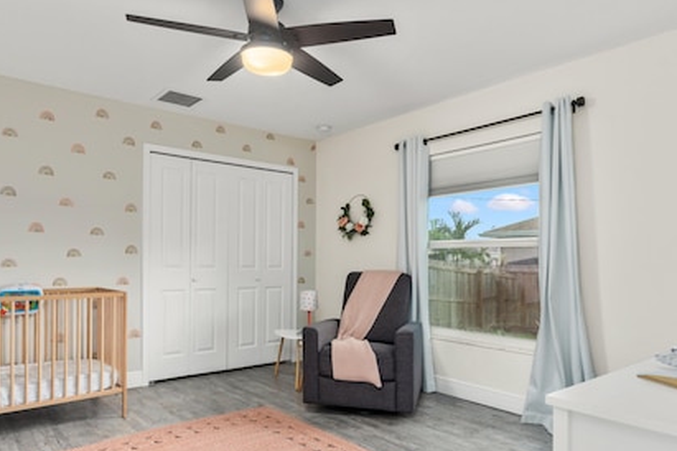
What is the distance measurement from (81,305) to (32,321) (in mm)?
413

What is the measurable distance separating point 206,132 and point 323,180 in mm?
1323

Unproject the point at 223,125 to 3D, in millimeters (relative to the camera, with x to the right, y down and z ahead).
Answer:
(-1108, -949, 4677)

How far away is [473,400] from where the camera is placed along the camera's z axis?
367 centimetres

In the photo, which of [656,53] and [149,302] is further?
[149,302]

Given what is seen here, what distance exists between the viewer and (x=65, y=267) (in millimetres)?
3743

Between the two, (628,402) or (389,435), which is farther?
(389,435)

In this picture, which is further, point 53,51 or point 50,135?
point 50,135

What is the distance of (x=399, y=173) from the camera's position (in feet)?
14.0

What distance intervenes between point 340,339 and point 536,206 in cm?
173

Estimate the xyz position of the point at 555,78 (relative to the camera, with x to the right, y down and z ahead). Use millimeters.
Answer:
(1470, -992, 3332)

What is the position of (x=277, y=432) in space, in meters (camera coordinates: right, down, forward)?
(-0.38, 1.30, 3.00)

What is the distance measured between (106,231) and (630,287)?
3830 millimetres

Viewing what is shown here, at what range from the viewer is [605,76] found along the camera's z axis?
3085mm

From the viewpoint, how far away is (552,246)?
3.19 metres

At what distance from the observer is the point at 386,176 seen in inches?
176

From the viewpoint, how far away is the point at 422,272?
3973mm

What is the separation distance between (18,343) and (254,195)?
234 centimetres

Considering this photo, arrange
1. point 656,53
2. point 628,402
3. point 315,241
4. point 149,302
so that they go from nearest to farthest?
point 628,402 < point 656,53 < point 149,302 < point 315,241

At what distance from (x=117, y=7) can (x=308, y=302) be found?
2916mm

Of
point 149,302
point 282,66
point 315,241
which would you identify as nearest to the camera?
point 282,66

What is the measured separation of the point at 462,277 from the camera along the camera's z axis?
12.9ft

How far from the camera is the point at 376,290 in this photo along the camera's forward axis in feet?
13.2
